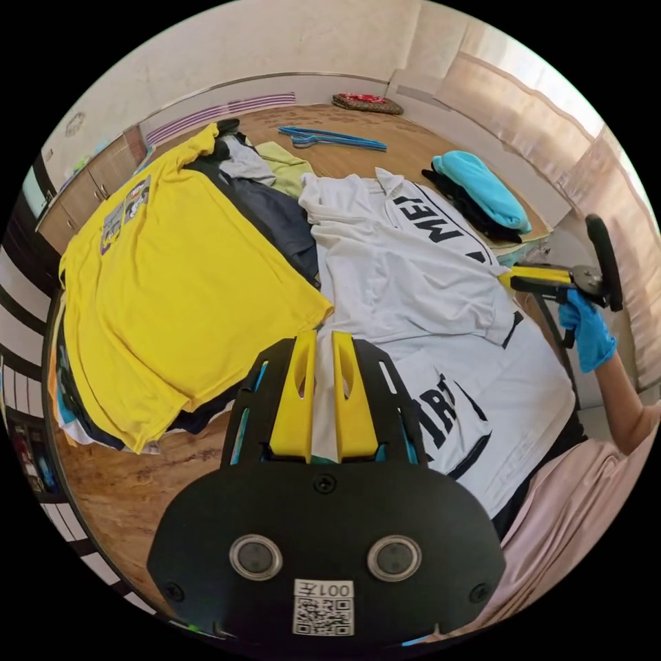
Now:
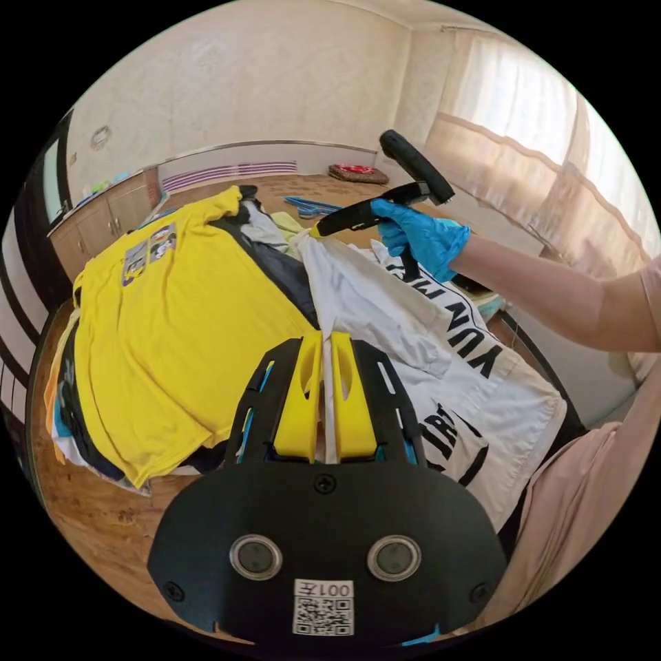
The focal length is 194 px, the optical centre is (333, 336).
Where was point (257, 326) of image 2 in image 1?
[230, 276]
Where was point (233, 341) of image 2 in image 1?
[204, 297]
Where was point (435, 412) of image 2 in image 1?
[435, 386]
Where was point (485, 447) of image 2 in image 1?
[487, 435]
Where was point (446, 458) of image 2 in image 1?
[437, 446]
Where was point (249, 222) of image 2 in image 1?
[229, 158]
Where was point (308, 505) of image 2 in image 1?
on the gripper
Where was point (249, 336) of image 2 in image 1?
[221, 288]
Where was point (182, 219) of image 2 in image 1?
[156, 169]
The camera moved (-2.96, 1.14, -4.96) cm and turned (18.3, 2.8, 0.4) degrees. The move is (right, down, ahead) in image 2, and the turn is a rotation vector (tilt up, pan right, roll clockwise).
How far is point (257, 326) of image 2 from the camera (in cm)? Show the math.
In image 1: (230, 276)
Lens distortion: too large to triangulate
Depth ≈ 27.7 cm
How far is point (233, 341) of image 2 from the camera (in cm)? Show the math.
In image 1: (204, 297)
Lens distortion: too large to triangulate
Depth ≈ 25.6 cm
